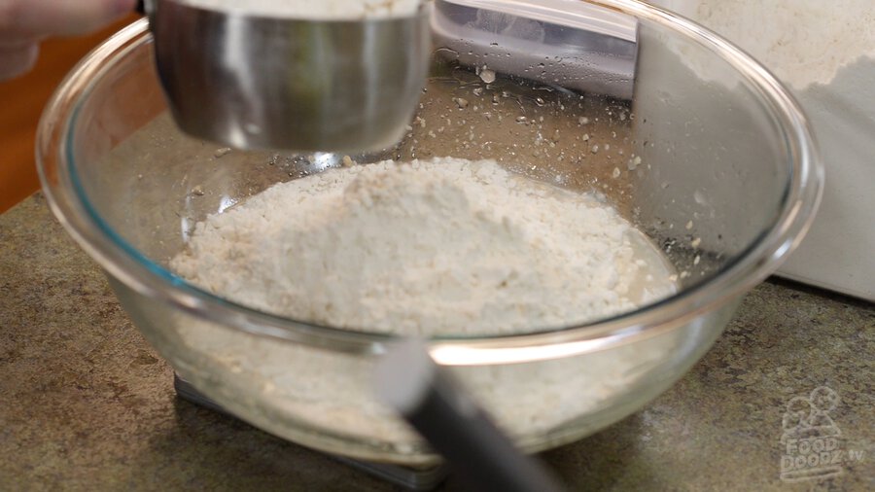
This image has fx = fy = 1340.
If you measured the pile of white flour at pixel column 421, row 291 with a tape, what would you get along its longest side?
Around 17.0 centimetres.
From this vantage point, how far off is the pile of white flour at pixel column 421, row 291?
Around 44.9 centimetres.
